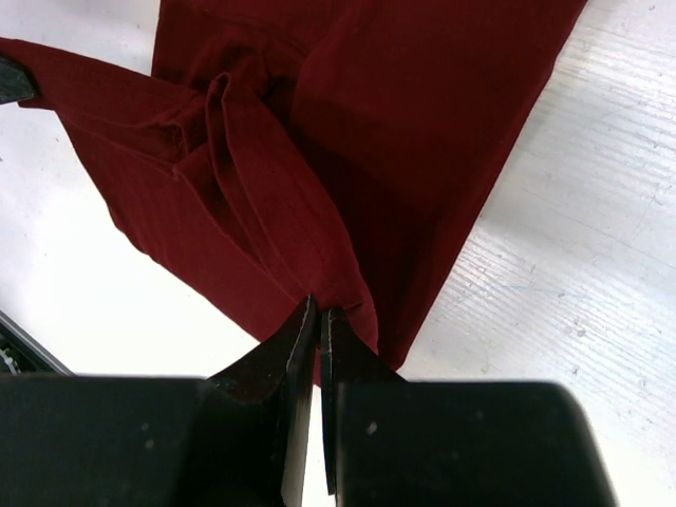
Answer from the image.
> The surface at (x=563, y=40) and the surface at (x=240, y=372): which one is nearer to the camera?
the surface at (x=240, y=372)
> quick check: the surface at (x=168, y=280) or the surface at (x=154, y=211) closer to cam?
the surface at (x=154, y=211)
> What's nearer the camera in this picture, the surface at (x=82, y=369) or the surface at (x=558, y=180)?
the surface at (x=558, y=180)
> Estimate how far from the lens the surface at (x=481, y=29) is. (in millimetres) A rough figure will do. Don't use digits.
one hundred eighty-eight millimetres
> Distance from the surface at (x=154, y=211) to the surface at (x=240, y=372) (millimetres)? A rough figure will do. Don't use digits.
two hundred thirty-five millimetres
